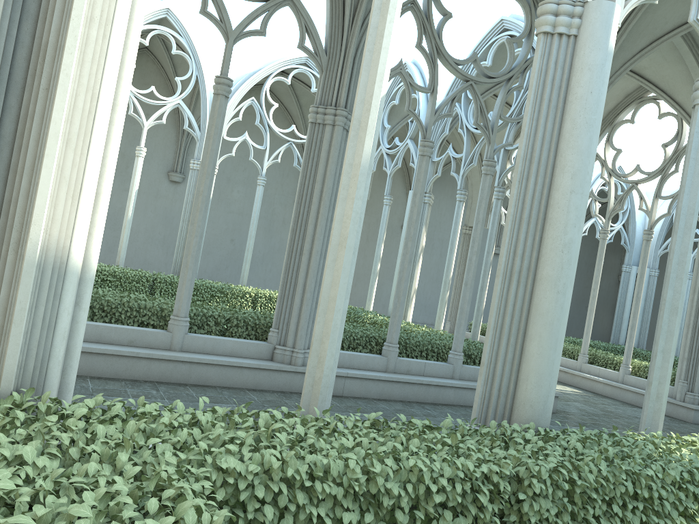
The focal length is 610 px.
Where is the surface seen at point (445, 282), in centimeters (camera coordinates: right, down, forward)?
(214, 45, 1348)

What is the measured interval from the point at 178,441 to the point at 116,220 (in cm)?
1819

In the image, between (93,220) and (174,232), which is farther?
(174,232)

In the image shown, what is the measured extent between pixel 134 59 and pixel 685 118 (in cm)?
1334

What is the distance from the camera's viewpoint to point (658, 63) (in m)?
13.1

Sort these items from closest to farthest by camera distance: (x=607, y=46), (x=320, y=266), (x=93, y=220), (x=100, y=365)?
(x=93, y=220), (x=607, y=46), (x=100, y=365), (x=320, y=266)

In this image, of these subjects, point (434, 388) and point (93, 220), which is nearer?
point (93, 220)

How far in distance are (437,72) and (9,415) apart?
27.4ft

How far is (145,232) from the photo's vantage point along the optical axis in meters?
19.9

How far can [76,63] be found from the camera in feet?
9.64

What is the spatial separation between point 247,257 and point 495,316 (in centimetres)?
1318

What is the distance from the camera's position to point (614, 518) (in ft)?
12.3

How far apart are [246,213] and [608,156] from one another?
38.8 feet

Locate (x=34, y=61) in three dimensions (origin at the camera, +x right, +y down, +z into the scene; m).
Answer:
(-1.56, -0.99, 2.99)

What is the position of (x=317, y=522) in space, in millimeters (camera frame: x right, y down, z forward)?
(-154, 1239, 2873)

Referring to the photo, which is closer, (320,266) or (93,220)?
(93,220)

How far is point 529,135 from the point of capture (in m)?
4.57

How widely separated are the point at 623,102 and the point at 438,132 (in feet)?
16.9

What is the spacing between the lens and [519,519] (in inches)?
133

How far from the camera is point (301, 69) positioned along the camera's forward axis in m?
17.5

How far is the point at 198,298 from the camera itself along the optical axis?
611 inches

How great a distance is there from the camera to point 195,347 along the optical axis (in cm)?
812

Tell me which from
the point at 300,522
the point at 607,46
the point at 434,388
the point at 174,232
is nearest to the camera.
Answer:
the point at 300,522
